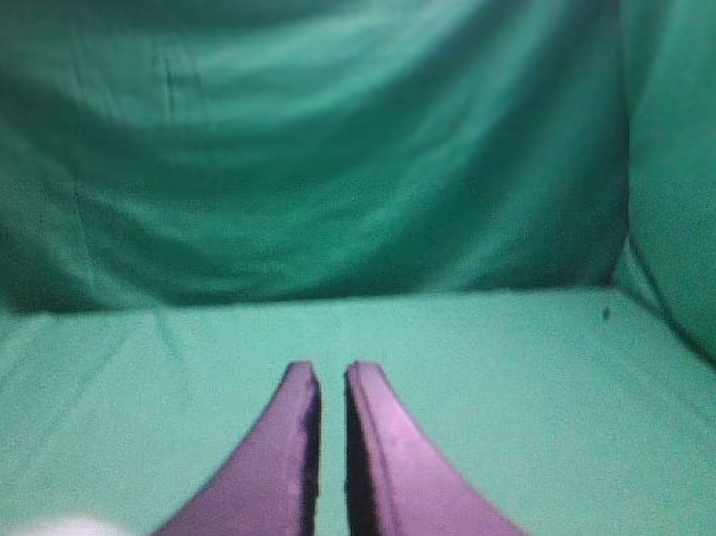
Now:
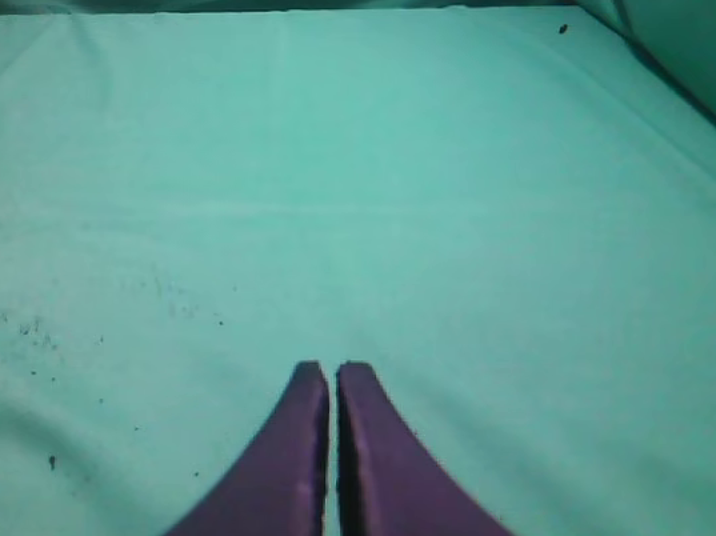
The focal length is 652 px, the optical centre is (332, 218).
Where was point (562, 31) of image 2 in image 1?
[605, 314]
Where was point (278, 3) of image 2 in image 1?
[338, 291]
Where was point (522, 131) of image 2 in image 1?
[577, 419]
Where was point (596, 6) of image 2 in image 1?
[634, 288]
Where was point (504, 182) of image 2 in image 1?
[566, 476]
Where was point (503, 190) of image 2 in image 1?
[566, 485]
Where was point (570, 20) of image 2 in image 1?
[610, 302]
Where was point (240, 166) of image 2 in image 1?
hidden
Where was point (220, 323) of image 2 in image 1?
out of view
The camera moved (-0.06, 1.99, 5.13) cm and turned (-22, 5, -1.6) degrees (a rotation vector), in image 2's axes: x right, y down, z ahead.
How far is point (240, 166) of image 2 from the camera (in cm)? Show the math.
Match in image 1: hidden, so can't triangulate
Estimated depth: about 43.7 cm
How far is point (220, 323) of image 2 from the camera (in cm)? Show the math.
Match in image 1: out of view, so can't triangulate
Estimated depth: about 31.9 cm
